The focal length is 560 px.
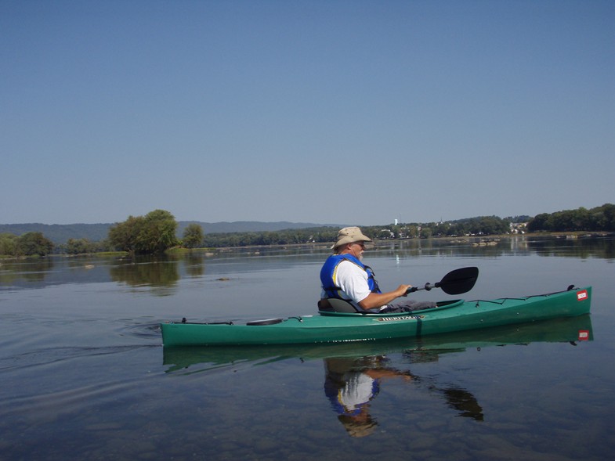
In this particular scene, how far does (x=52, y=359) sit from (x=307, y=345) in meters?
3.92

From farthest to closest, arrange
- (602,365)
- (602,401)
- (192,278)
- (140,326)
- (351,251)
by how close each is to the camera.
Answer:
(192,278)
(140,326)
(351,251)
(602,365)
(602,401)

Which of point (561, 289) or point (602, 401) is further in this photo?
point (561, 289)

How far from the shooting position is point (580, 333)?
30.1 feet

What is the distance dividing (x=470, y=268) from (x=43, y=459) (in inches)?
289

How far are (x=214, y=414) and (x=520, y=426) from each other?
2953 mm

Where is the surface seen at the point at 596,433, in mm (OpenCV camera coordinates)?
(2484, 1744, 4812)

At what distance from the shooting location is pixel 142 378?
732cm

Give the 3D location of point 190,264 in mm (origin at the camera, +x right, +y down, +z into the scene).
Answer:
(-8819, 2604, 42312)

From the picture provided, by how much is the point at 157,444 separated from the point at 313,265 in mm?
26682

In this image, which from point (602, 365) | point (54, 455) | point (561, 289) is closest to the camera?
point (54, 455)

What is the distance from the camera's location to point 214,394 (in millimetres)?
6492

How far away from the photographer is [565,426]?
4.99m

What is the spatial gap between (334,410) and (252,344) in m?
3.34

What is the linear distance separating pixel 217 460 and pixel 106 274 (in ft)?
97.0

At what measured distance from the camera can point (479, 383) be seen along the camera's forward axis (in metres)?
6.49

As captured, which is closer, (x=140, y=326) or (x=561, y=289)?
(x=140, y=326)

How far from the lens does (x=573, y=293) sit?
10.3 meters

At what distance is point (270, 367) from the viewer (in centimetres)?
770

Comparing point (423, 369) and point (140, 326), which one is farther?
point (140, 326)

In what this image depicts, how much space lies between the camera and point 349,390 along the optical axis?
6.43 metres

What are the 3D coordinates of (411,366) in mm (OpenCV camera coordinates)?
(1381, 1807, 7422)

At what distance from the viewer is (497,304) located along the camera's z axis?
32.2 feet
